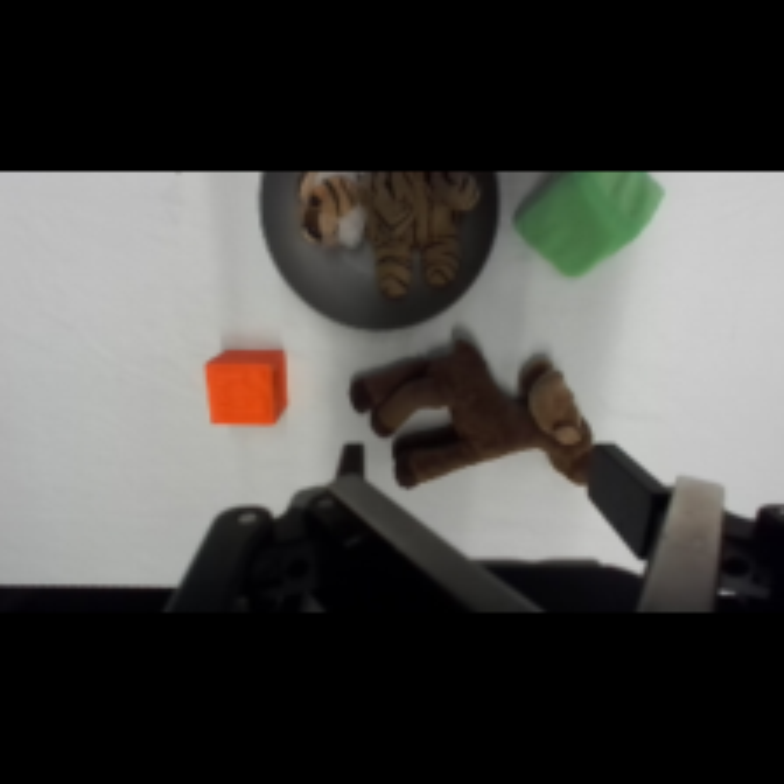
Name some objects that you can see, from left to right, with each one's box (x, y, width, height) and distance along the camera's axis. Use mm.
orange cube: [206, 350, 81, 77], 361 mm
dark gray bowl: [262, 172, 238, 157], 358 mm
tiger plush toy: [301, 172, 179, 129], 289 mm
brown plush toy: [350, 343, 242, 143], 374 mm
green cloth object: [514, 172, 151, 104], 326 mm

